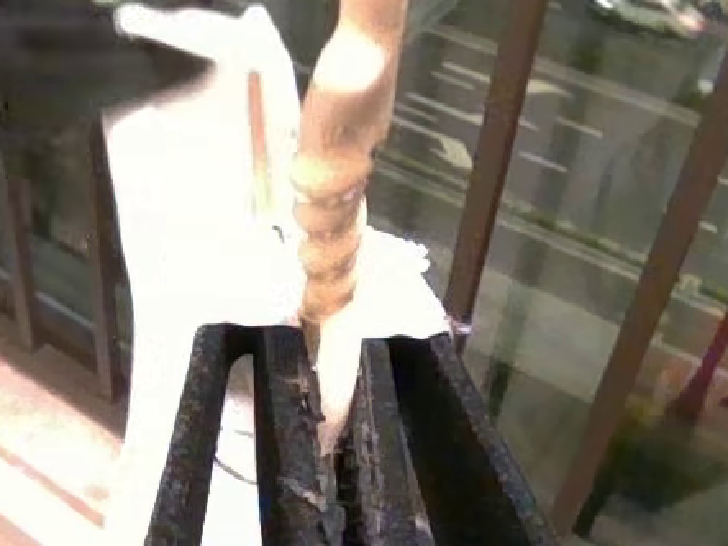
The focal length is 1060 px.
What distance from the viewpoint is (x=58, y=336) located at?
4.028 ft

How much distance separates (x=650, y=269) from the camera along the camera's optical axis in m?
0.724

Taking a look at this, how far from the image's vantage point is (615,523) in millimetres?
892

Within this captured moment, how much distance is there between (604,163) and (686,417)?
202 millimetres

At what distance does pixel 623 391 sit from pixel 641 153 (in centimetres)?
18.5

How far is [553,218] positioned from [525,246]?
0.035 metres

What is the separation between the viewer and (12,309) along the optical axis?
4.101 ft

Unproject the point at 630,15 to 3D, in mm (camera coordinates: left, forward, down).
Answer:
(-151, 646, -148)

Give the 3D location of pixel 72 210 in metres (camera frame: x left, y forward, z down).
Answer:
(0.308, 1.093, -0.065)

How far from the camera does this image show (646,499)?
854 mm

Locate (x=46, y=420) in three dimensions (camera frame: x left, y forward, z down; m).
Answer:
(0.373, 1.205, 0.173)

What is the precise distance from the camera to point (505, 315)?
0.834m

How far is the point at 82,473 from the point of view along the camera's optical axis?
1161 millimetres

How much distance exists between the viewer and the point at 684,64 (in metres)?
0.646

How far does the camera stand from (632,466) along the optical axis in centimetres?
84.3
